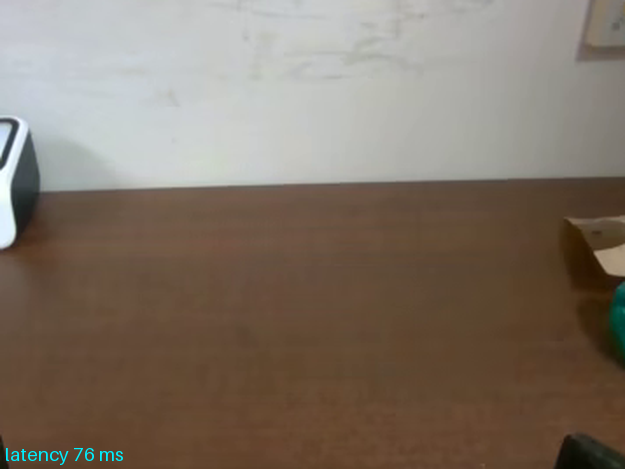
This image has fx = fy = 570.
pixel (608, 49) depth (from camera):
0.597 m
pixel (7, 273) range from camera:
0.462 m
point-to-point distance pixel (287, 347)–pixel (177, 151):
0.310 m
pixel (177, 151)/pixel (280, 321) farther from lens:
pixel (177, 151)
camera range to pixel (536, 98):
0.616 m
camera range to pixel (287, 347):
0.384 m
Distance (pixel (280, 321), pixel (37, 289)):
0.201 m
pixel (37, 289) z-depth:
0.441 m
